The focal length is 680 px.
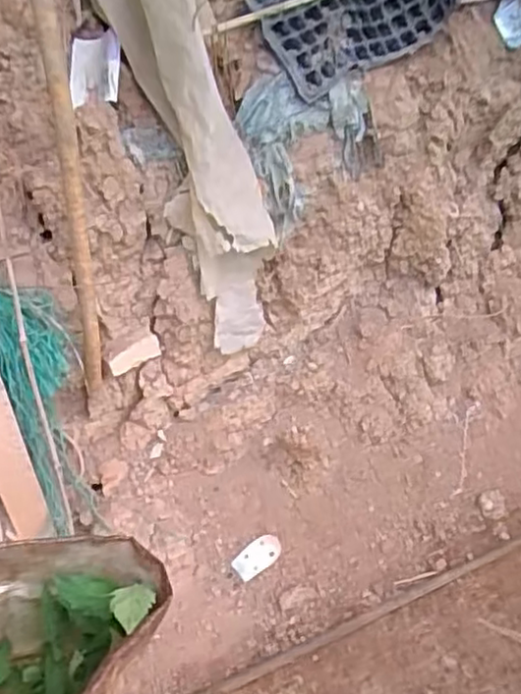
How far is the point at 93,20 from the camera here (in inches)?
51.62

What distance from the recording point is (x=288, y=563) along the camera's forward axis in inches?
55.19

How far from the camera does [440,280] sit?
5.158 feet

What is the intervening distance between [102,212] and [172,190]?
5.41 inches

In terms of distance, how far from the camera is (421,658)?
127.2 centimetres

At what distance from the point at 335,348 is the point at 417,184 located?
38.1 cm

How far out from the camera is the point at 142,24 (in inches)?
54.54

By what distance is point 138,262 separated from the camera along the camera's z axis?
1.30 metres

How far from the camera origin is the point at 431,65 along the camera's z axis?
1463 millimetres

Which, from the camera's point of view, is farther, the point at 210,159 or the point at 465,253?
the point at 465,253

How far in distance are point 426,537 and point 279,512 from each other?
32.0 centimetres

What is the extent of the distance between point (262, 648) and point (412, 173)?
100.3 centimetres

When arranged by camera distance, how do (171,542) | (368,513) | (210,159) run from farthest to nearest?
1. (368,513)
2. (171,542)
3. (210,159)

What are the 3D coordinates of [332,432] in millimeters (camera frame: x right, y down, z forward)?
(159, 191, 1512)

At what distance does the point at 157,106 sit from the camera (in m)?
1.26

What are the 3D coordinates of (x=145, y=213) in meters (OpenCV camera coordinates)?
(-0.210, -0.243, 1.268)

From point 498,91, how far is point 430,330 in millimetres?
522

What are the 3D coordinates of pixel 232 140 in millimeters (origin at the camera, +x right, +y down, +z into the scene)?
(-50, -361, 1237)

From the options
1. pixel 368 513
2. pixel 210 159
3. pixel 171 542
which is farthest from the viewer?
pixel 368 513

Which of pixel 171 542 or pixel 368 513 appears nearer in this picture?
pixel 171 542

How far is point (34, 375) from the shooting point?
118.4cm

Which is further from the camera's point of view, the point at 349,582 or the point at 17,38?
the point at 349,582

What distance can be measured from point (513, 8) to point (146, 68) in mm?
774
